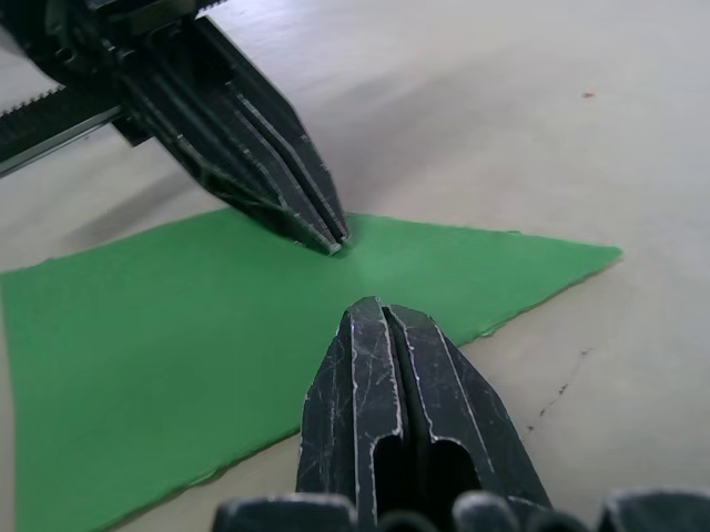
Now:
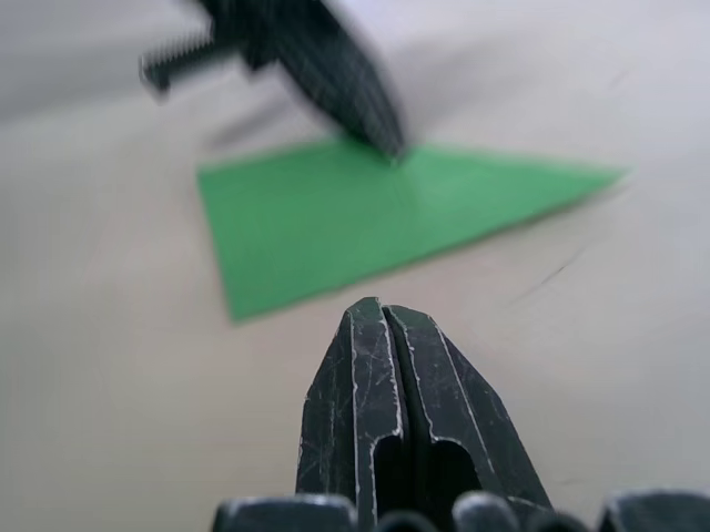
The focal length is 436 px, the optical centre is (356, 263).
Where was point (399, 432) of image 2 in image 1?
on the gripper
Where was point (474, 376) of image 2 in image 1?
on the gripper
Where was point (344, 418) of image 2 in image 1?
on the gripper
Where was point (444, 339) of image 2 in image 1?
on the gripper
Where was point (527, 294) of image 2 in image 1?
hidden
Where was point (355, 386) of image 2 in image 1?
on the gripper
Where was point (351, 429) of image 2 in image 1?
on the gripper
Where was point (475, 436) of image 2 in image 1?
on the gripper
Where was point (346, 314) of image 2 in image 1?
on the gripper
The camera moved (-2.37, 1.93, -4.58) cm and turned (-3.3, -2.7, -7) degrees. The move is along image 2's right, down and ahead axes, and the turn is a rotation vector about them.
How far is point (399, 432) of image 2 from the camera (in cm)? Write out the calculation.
Same point in image 1: it moves with the camera, so can't triangulate
Estimated depth ≈ 5.9 cm
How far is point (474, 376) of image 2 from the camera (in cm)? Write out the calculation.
Same point in image 1: it moves with the camera, so can't triangulate
Estimated depth ≈ 6.9 cm
